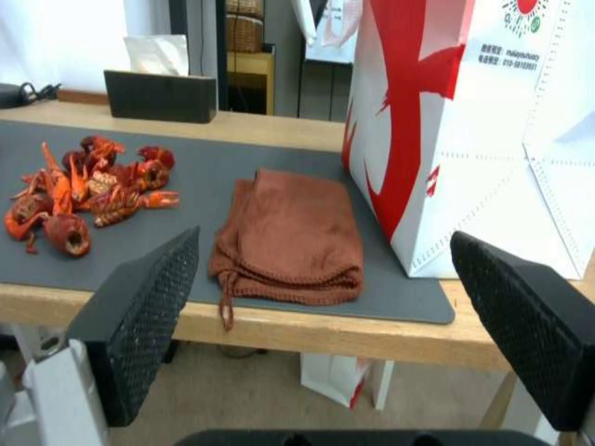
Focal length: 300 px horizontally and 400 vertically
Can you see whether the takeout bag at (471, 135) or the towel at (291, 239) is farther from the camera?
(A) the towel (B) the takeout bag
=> A
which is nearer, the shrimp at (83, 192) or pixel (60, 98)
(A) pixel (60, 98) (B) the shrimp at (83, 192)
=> B
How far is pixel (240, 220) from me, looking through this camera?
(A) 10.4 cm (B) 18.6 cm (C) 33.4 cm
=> C
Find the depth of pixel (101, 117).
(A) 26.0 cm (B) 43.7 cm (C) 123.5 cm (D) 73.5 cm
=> D
